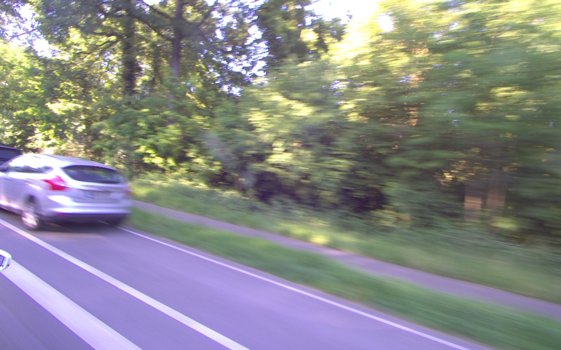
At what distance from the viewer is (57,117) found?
2245 centimetres

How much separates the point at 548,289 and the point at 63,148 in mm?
26970

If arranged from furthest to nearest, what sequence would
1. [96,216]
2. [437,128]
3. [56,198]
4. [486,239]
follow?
[486,239]
[437,128]
[96,216]
[56,198]

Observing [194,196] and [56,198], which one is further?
[194,196]

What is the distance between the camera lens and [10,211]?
613cm

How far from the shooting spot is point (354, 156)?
10.2 meters

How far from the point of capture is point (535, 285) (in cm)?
628

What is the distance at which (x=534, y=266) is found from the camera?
6903 mm

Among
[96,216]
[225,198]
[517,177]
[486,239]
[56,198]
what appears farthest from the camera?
[225,198]

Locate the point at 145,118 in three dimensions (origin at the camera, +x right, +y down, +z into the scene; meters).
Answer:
(-7.57, -3.44, 15.98)

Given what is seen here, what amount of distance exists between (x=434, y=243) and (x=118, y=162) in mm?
21045

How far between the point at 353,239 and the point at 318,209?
280cm

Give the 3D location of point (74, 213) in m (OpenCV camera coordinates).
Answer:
(-3.91, 0.55, 5.44)

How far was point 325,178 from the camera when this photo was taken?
407 inches

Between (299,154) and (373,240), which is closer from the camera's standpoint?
(373,240)

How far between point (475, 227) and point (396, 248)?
9.49ft

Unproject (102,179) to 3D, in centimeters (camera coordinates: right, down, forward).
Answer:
(-377, -8, 608)

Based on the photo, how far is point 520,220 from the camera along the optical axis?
813 centimetres

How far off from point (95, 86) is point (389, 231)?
19.7 metres

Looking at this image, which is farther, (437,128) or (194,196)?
(194,196)

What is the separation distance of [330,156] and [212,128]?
283 inches

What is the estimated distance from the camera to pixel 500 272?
6829 millimetres

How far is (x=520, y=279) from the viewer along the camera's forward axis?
20.9ft
